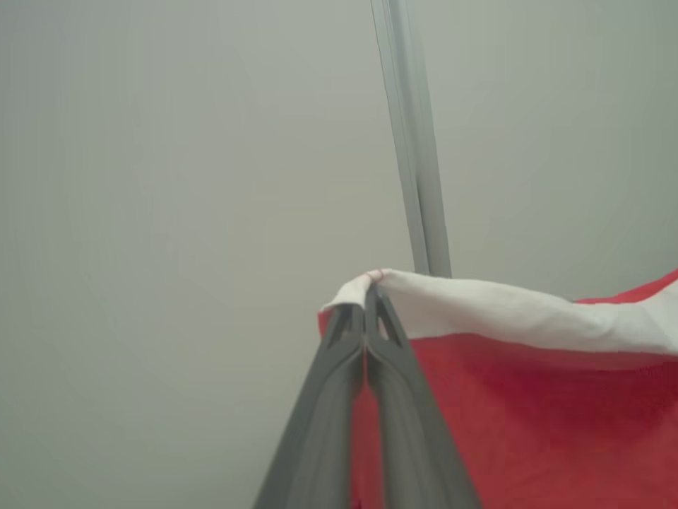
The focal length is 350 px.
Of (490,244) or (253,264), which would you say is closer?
(253,264)

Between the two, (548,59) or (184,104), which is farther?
(548,59)

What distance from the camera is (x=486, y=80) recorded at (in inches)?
20.46

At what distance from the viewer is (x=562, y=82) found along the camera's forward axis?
22.17 inches

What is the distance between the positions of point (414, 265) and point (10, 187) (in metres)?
0.49

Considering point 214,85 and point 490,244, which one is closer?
point 214,85

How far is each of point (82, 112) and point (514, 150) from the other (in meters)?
0.58

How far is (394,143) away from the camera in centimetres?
52.0

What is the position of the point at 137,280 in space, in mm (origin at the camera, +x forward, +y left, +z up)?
(407, 227, -30)

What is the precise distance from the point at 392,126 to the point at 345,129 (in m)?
0.08

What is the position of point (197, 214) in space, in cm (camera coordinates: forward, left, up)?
(42.6, 16.6, 4.7)

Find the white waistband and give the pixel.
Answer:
[525, 318]

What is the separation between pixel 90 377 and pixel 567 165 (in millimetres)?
778

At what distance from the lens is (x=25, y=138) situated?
14.05 inches

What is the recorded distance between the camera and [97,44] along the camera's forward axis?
0.37m

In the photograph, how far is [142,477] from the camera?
0.42 meters

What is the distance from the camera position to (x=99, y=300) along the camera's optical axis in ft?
1.29

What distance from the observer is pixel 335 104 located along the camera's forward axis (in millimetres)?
475
